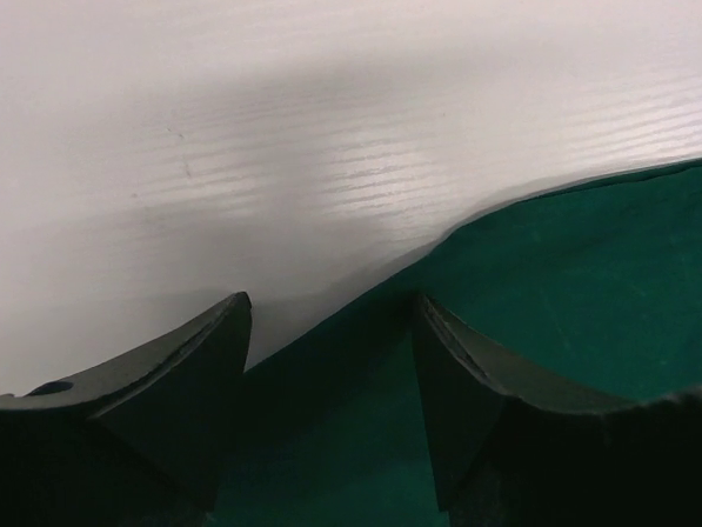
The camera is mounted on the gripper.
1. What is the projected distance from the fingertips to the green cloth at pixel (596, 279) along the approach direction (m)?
roughly 0.014 m
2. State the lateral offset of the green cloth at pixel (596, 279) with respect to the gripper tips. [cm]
right 9.2 cm
